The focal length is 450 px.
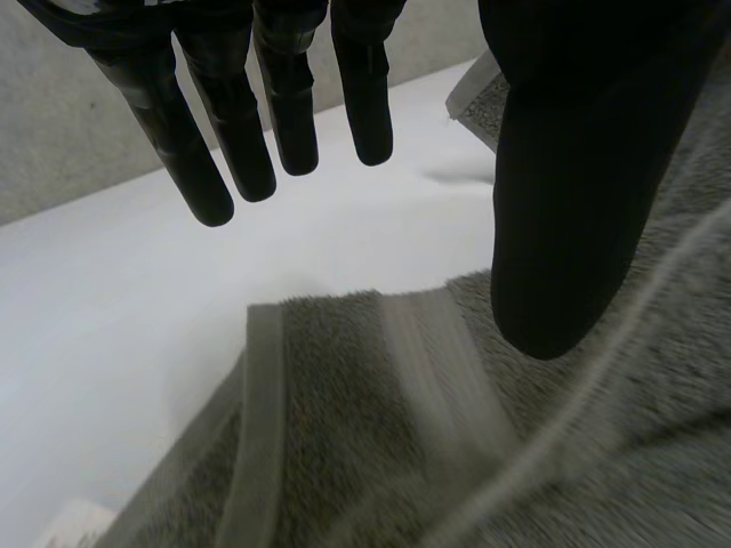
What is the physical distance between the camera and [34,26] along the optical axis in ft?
1.661

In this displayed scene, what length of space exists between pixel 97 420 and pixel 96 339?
8.8 cm

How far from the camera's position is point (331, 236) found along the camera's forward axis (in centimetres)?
38.7

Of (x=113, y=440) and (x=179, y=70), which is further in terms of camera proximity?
(x=179, y=70)

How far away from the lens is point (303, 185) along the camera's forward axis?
0.485 m

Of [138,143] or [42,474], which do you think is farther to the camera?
[138,143]

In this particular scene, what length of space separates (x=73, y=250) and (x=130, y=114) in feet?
0.723

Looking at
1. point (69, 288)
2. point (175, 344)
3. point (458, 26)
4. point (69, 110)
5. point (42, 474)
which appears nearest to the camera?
point (42, 474)

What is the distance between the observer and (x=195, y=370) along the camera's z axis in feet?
0.938

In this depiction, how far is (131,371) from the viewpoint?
0.298 meters

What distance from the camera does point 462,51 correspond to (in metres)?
0.792

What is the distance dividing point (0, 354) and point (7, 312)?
67 millimetres

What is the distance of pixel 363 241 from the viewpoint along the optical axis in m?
0.371

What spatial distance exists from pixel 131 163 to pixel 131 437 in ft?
1.555

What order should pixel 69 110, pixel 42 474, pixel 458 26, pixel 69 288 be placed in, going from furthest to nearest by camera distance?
pixel 458 26, pixel 69 110, pixel 69 288, pixel 42 474

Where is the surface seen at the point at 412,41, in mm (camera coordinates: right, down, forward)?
(77, -392, 739)

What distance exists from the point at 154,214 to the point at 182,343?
0.253 metres

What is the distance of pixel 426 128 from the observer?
553mm

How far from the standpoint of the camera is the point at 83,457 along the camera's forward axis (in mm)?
247

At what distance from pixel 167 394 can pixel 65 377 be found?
0.091 meters

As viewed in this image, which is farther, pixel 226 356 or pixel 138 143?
pixel 138 143

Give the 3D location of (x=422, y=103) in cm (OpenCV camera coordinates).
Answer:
(7.9, -25.0, 63.9)

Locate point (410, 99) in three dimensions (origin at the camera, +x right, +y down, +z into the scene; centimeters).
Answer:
(6.6, -26.6, 66.7)
